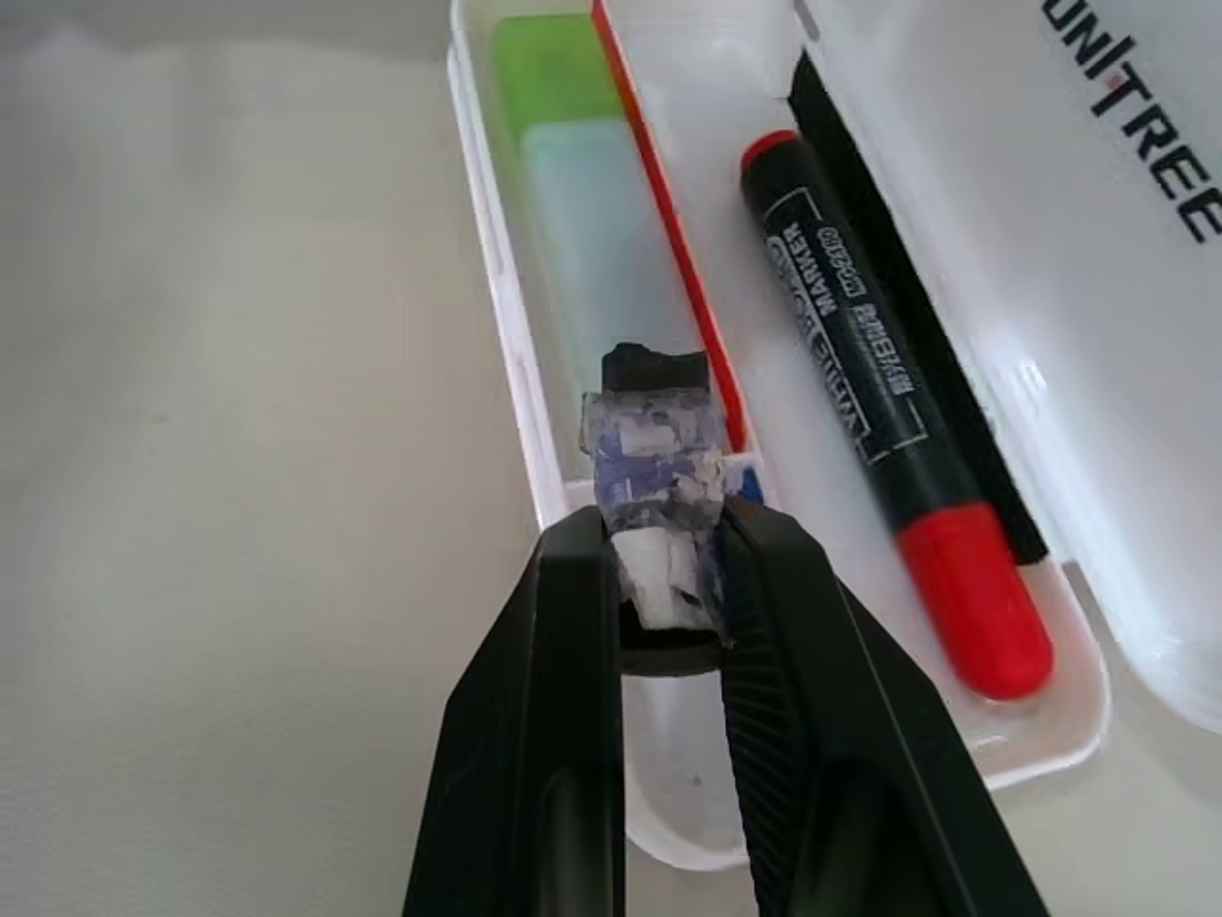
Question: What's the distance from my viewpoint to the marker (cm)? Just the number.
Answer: 14.6

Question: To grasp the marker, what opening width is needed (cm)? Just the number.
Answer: 1.8

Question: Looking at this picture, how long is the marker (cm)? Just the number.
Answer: 13.5

